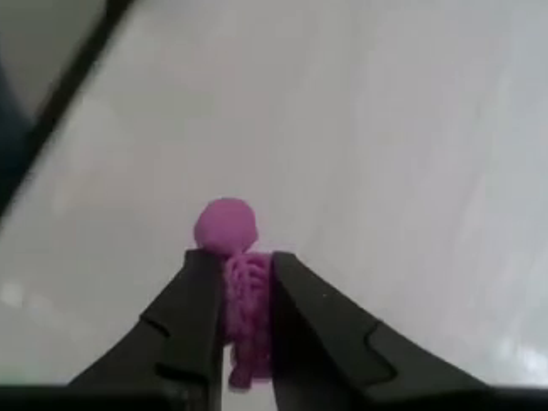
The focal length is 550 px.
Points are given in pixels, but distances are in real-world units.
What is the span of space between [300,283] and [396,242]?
13.5cm

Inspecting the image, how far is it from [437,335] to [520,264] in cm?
4.0

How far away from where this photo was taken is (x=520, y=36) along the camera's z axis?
0.808ft

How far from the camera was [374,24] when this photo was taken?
0.258 meters

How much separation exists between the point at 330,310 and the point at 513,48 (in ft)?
0.676

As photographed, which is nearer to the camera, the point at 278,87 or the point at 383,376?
the point at 383,376

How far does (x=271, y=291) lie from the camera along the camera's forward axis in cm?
9.4

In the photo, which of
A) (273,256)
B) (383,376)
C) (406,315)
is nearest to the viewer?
(383,376)

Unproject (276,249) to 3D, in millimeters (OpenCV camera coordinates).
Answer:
(0, 17, 222)

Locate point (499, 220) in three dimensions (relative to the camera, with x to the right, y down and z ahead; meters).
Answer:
(0.083, 0.005, 0.217)

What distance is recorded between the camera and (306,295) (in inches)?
3.34

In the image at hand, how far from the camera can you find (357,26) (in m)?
0.259

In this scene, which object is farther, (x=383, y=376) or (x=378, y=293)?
(x=378, y=293)

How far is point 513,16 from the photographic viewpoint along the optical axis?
251 mm

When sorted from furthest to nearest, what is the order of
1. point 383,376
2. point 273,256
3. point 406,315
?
point 406,315, point 273,256, point 383,376

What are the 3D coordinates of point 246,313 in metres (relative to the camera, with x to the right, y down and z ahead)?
(-0.005, 0.019, 0.098)

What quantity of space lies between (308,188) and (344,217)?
0.062 feet

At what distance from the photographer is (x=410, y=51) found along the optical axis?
250mm

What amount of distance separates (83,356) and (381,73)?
0.571 ft

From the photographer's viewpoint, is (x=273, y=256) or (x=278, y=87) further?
(x=278, y=87)

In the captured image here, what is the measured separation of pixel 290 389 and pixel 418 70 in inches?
7.53

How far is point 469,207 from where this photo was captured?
0.220 metres

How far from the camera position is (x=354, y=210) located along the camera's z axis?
22.4 cm
